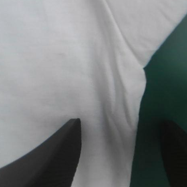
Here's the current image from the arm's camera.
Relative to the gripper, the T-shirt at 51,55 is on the left.
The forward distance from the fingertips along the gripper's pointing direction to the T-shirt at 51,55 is 1.5 cm.
